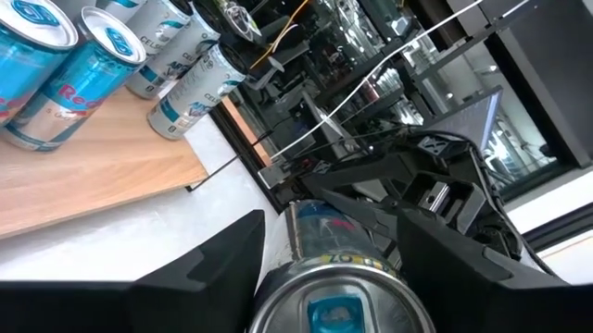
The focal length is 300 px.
In the tool frame, what is the left/right and up/down move toward the blue-and-silver canned beverage seen at (38, 31) (inches)?
Answer:
left by 6.4 inches; up by 2.8 inches
Give me the side offset to the blue-tabbed silver beverage can seen at (171, 63), measured from the fingertips. Use inches.
Answer:
left by 7.4 inches
How far above or below the gripper's pointing line is the blue-tabbed silver beverage can seen at (171, 63) in the wrist camera image (inches)?
Answer:
up by 2.1 inches
What's the approach-axis offset to the blue-and-silver canned beverage seen at (38, 31) from the fingertips (inches)?
Answer:
3.7 inches
